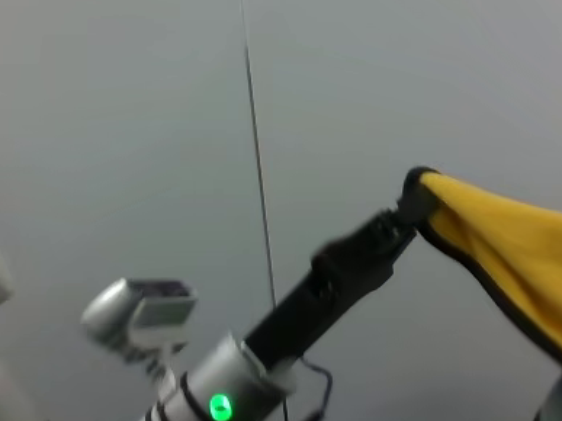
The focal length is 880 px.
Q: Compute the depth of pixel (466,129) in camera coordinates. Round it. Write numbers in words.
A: Eighty-four centimetres
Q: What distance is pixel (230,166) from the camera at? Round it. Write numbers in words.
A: Eighty-one centimetres
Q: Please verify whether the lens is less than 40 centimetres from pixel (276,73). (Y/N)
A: N
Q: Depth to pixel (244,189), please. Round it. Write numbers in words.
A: Eighty-one centimetres
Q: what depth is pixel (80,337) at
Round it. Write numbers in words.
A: Seventy-nine centimetres
